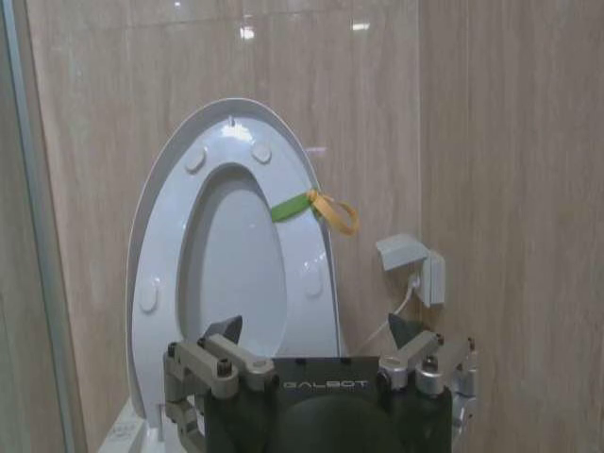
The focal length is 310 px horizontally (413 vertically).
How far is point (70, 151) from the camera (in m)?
0.874
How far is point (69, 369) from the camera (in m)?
0.931
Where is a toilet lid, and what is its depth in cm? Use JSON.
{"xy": [210, 260], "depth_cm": 62.1}
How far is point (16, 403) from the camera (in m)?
0.814
